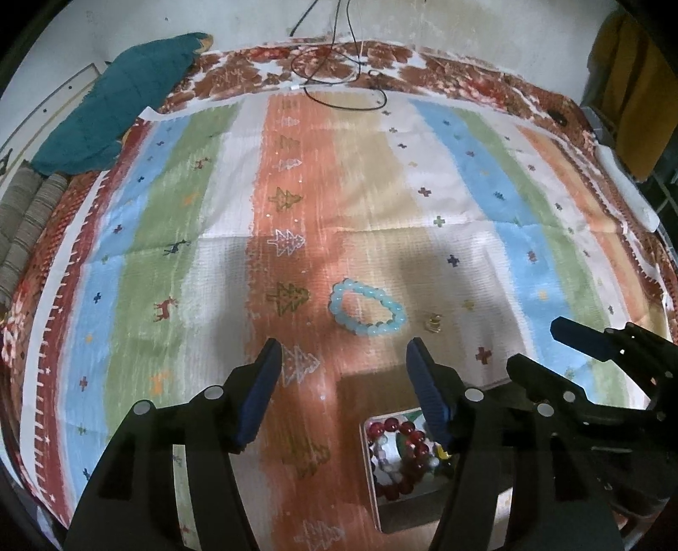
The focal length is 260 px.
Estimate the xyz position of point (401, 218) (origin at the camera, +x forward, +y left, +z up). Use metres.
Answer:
(0.309, -0.072, 0.076)

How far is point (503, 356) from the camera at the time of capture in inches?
9.16

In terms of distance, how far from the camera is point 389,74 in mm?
548

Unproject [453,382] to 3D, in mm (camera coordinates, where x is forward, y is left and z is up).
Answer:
(83, -40, -37)

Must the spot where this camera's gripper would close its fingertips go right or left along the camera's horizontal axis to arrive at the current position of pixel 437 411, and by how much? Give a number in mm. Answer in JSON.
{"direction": "right", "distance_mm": 32}

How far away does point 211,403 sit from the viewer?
0.069 metres

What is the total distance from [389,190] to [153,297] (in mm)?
321

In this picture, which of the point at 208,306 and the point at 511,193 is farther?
the point at 511,193

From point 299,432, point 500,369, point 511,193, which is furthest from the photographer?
point 511,193

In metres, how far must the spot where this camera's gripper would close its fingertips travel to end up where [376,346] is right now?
0.110

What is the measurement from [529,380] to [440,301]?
0.530 feet

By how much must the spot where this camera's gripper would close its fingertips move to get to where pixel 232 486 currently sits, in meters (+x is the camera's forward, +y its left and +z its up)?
(-0.088, 0.025, -0.013)

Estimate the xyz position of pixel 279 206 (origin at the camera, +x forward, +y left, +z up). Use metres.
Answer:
(0.301, 0.078, 0.089)

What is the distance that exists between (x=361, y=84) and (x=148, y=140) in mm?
511

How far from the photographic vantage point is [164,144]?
0.369 meters

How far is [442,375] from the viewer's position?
0.087 metres

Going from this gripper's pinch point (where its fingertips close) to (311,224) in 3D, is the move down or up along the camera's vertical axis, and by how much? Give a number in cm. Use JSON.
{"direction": "up", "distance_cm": 9.8}

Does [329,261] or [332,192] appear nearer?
[329,261]

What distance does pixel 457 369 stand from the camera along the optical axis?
228 millimetres

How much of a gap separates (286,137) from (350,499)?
477 mm

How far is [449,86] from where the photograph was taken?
56.7 cm

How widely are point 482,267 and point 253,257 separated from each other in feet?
0.863

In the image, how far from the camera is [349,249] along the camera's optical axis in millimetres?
282

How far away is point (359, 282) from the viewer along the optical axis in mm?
262

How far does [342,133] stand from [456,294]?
1.026 feet

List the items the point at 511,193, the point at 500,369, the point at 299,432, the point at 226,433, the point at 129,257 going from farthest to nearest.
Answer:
1. the point at 511,193
2. the point at 129,257
3. the point at 500,369
4. the point at 299,432
5. the point at 226,433
